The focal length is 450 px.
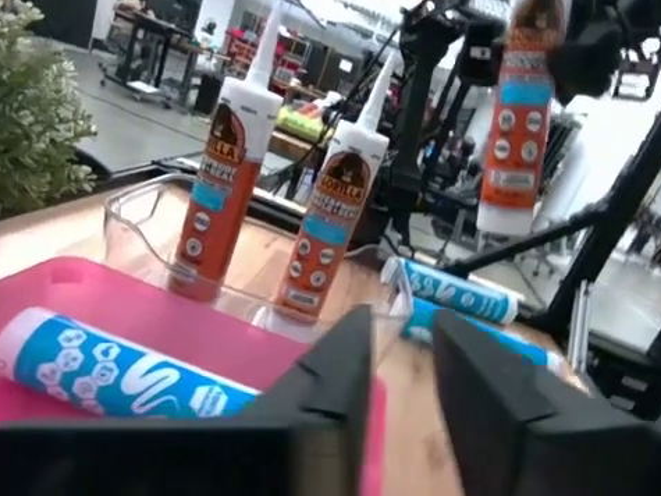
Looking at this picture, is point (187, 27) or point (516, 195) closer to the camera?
point (516, 195)

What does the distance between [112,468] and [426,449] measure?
40.3 centimetres

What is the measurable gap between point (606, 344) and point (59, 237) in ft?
2.841

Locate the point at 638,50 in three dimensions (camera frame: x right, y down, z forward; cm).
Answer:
(27.3, -17.5, 37.6)

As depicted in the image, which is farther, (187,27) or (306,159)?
(187,27)

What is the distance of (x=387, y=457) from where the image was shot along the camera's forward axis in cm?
36.5

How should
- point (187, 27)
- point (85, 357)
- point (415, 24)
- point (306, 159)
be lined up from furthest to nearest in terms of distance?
point (187, 27), point (306, 159), point (415, 24), point (85, 357)

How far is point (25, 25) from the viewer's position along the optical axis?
33.3 cm

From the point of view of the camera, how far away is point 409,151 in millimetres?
720

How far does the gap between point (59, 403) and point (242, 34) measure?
569.3cm

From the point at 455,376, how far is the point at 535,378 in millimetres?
16

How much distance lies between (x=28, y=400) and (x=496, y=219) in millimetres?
375

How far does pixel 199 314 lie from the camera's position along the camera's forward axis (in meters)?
0.353

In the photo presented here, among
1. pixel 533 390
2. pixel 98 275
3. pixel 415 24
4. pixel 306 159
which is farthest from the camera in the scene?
pixel 306 159

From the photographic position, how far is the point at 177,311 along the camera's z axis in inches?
13.83

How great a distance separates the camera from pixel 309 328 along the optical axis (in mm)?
354

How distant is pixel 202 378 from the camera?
0.301 meters

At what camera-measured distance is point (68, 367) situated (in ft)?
0.949

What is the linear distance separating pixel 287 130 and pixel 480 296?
146.0 cm

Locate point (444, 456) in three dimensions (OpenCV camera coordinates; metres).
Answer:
(0.102, 0.184, 0.389)

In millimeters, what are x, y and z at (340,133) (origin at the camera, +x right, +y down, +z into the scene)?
(10, -102, 401)

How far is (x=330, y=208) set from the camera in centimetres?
41.1

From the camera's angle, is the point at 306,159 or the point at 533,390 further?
the point at 306,159
